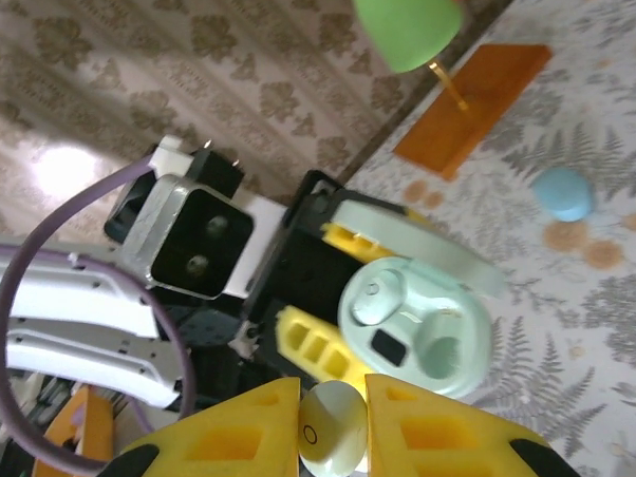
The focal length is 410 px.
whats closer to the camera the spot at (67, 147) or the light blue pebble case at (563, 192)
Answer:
Of the spot at (67, 147) and the light blue pebble case at (563, 192), the shallower in depth is the light blue pebble case at (563, 192).
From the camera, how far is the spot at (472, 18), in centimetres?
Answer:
The spot at (472, 18) has a depth from the camera of 72.1 cm.
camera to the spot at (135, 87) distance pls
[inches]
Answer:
In this image, the depth of the spot at (135, 87) is roughly 23.8 in.
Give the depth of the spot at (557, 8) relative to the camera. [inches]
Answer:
The spot at (557, 8) is at a depth of 22.2 in.
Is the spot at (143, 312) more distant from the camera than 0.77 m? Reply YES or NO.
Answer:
NO
